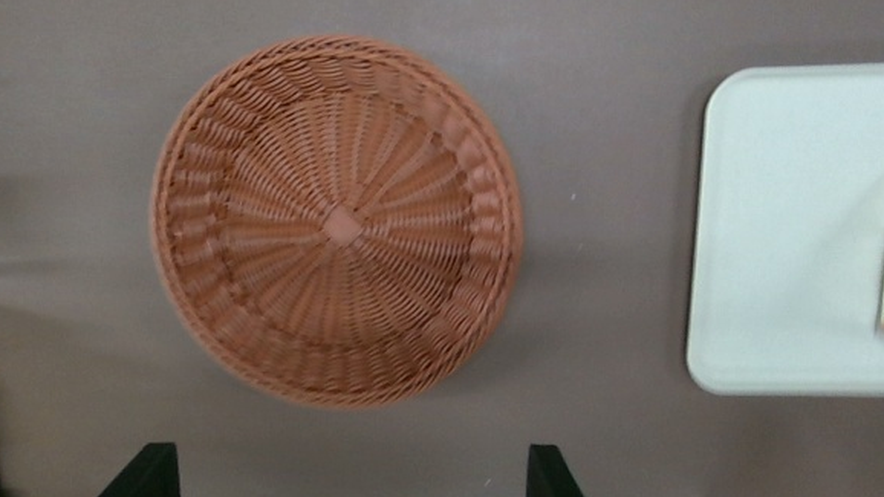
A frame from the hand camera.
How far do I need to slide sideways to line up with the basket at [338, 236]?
0.040 meters to the left
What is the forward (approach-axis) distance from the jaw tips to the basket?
0.351 meters
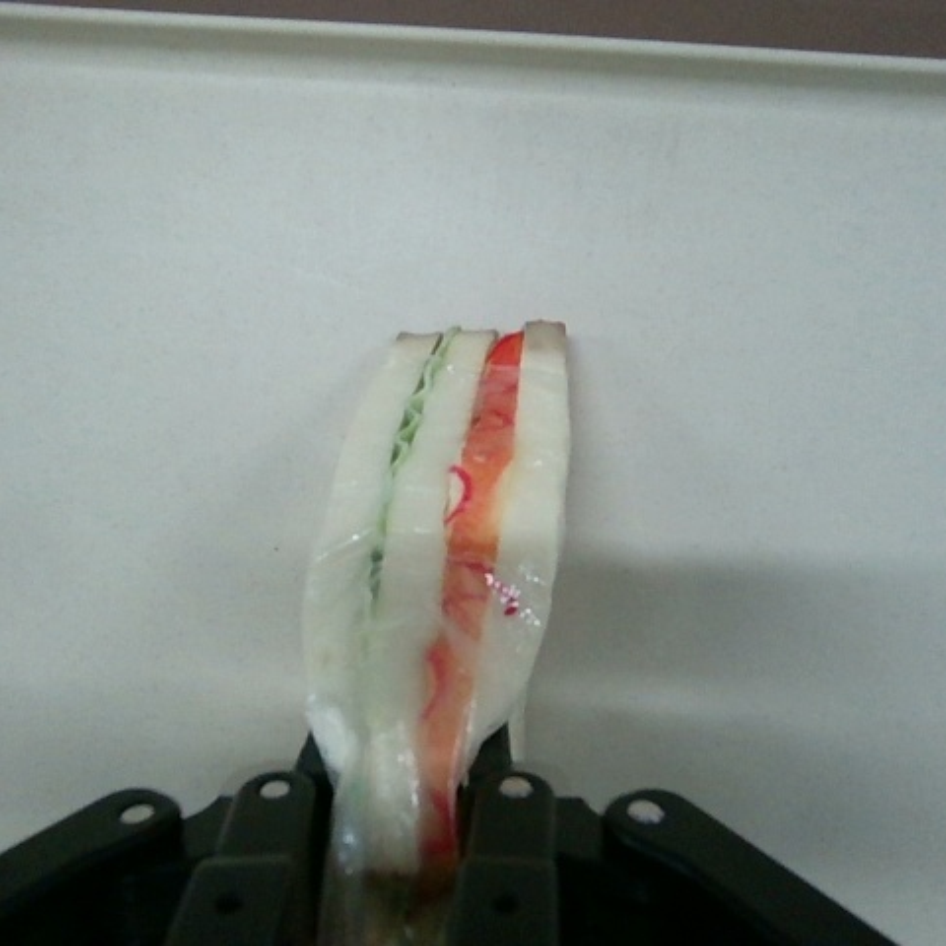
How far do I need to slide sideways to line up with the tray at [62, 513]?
0.104 meters to the left
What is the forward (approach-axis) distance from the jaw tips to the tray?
0.058 meters
